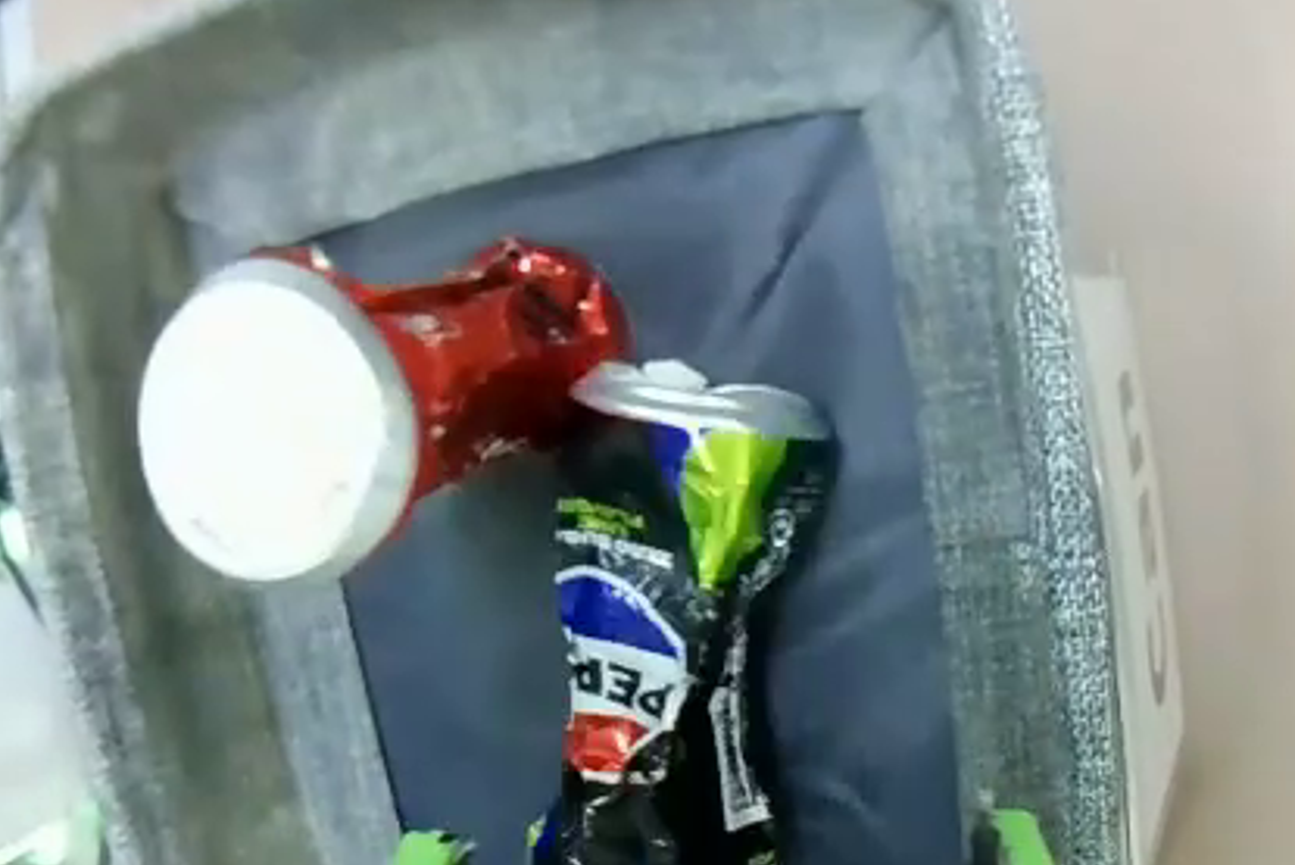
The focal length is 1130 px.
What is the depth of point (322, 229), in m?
0.277
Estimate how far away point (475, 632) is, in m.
0.295
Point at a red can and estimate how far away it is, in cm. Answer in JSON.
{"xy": [360, 395], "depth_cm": 16.0}
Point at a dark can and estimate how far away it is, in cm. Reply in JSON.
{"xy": [663, 688], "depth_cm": 24.0}
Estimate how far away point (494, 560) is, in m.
0.289
